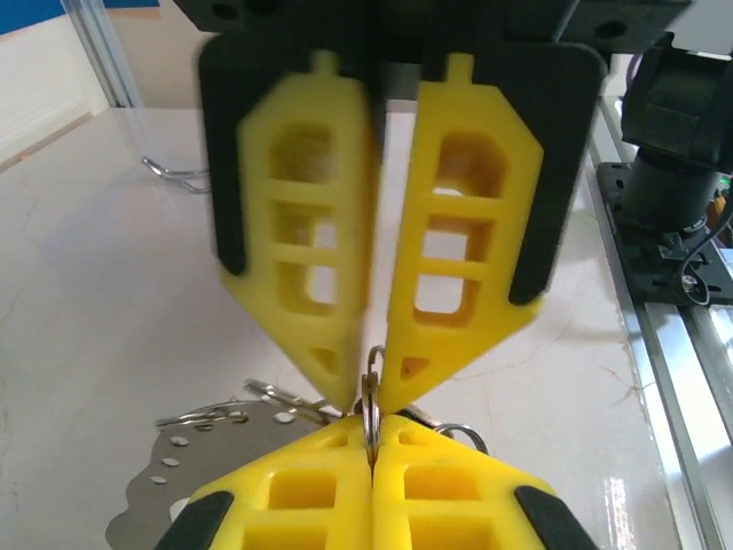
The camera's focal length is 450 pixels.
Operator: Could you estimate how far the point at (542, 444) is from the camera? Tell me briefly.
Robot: Around 25.3 cm.
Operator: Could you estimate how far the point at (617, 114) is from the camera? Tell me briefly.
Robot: Around 56.3 cm.
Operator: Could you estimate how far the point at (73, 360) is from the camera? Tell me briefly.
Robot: Around 32.5 cm.
